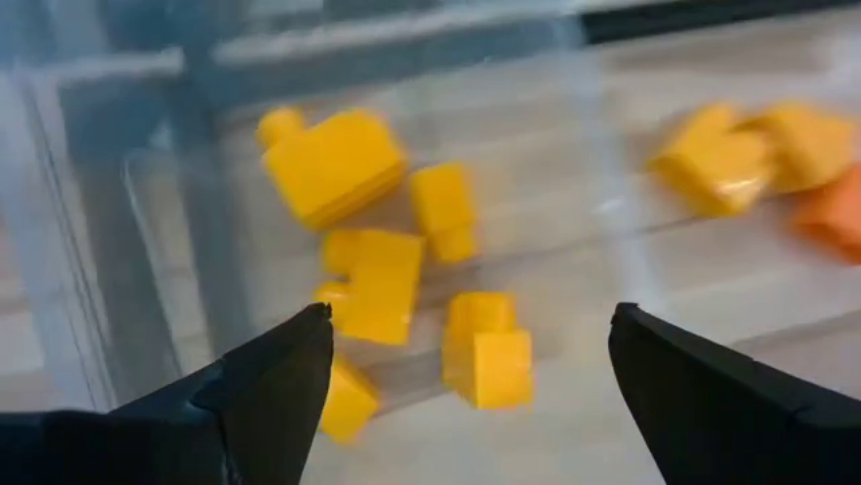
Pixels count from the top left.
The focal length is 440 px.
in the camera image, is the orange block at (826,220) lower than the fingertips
No.
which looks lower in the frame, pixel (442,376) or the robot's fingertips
Pixel (442,376).
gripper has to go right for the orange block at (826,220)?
Yes.
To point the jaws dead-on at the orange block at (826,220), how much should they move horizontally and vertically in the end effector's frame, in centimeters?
25.5 cm right and 2.7 cm down.
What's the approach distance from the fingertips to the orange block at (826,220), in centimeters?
About 18.4 cm.
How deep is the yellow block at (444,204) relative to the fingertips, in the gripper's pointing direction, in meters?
About 0.154 m.
